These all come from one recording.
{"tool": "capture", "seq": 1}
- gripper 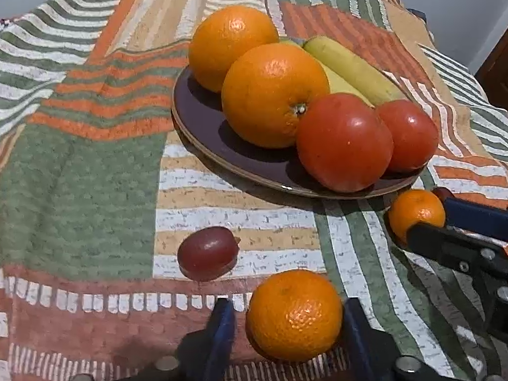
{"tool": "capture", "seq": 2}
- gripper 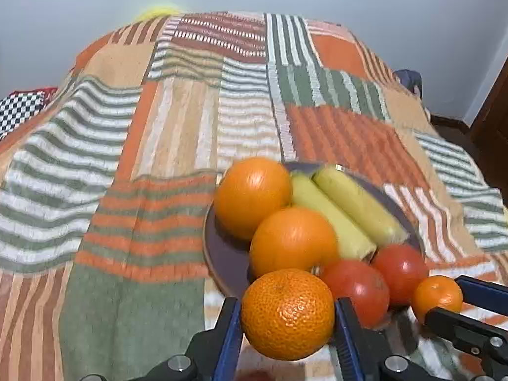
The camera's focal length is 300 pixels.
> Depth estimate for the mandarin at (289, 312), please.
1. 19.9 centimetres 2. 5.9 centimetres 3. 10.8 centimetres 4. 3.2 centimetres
3
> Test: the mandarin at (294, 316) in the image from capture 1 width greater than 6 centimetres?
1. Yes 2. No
2
